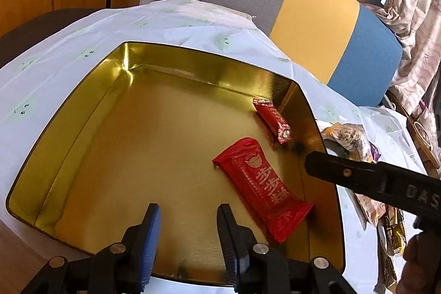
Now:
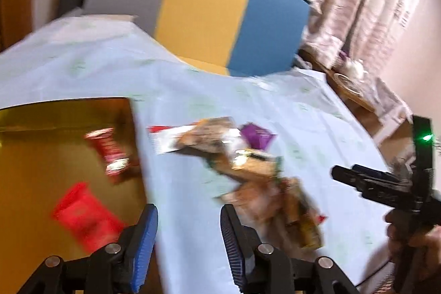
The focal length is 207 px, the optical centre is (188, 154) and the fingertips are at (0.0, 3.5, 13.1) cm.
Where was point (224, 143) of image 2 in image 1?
[361, 144]
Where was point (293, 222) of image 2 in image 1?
[393, 226]
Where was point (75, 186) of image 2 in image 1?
[243, 138]
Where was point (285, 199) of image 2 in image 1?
[389, 207]
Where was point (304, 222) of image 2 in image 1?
[398, 229]
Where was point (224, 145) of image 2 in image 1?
[360, 146]
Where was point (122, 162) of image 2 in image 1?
[289, 132]
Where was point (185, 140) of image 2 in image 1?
[331, 132]
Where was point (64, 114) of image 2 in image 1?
[228, 73]
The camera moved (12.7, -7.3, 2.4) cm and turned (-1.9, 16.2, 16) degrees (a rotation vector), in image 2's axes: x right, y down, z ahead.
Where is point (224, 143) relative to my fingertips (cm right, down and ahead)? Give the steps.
Same point in image 1: (361, 144)
Lens distortion: too large to triangulate
Depth ≈ 27.3 cm
Right of the camera = (x − centre x) × depth / focal length = (224 − 188) × 27.3 / 207 = 4.7 cm
Down from the camera = (y − centre y) × depth / focal length = (143 − 154) × 27.3 / 207 = -1.5 cm
Offset = (right, down, depth) − fingertips = (4.7, -1.5, 27.3) − (0.0, 3.5, 13.1) = (4.7, -5.0, 14.2) cm
Would the fingertips close on that exact spot? no
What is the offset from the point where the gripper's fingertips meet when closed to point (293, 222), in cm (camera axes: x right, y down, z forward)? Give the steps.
Same point in image 1: (393, 226)
Lens distortion: too large to triangulate
Depth ≈ 24.6 cm
Right of the camera ≈ 14.4 cm
Down from the camera ≈ 9.4 cm
Offset = (right, down, depth) − fingertips = (14.4, 9.4, 24.6) − (0.0, 3.5, 13.1) = (14.4, 5.9, 11.5) cm
Would the fingertips close on that exact spot? no
